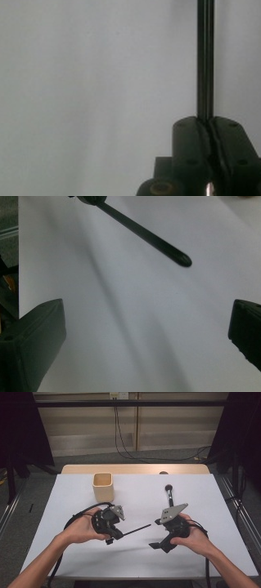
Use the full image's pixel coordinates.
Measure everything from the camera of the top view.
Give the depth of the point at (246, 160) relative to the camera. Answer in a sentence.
It's 76 mm away.
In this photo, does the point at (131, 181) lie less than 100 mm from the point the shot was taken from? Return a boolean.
false
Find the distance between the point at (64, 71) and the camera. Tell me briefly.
Looks like 198 mm.
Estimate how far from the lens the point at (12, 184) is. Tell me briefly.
About 182 mm.
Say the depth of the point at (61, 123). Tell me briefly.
Estimated at 189 mm.
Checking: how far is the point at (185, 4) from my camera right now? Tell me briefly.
Maybe 207 mm.
